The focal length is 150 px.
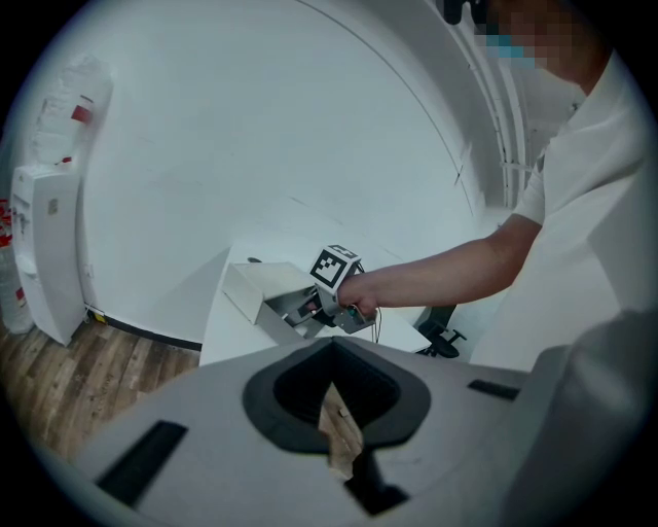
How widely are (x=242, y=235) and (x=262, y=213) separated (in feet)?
0.438

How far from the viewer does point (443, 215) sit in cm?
116.2

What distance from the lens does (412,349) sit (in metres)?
0.496

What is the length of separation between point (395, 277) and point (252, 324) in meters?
0.298

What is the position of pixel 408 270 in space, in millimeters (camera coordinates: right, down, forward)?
(132, 12, 242)

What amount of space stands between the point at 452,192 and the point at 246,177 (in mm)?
1583

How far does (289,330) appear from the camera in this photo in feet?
0.888

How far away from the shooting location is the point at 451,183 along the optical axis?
106.2 cm

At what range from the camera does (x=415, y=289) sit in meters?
0.235

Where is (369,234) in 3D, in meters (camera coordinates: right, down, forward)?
(0.240, -0.172, 0.908)

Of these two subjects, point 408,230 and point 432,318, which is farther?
point 432,318

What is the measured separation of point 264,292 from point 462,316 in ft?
8.754

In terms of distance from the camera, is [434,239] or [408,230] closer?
[408,230]

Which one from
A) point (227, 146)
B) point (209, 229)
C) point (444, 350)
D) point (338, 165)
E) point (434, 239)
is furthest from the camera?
point (444, 350)

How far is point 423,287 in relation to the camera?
231 mm

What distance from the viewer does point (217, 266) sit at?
629 mm

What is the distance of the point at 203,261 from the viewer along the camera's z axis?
0.594 metres

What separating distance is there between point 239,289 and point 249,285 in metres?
0.036

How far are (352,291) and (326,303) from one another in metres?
0.048

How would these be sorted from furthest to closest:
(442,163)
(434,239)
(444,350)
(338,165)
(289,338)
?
1. (444,350)
2. (434,239)
3. (442,163)
4. (338,165)
5. (289,338)

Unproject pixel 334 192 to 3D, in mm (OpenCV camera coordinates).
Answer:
(24, -342, 720)

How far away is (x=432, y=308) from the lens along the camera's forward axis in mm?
1759

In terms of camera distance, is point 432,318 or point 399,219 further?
point 432,318
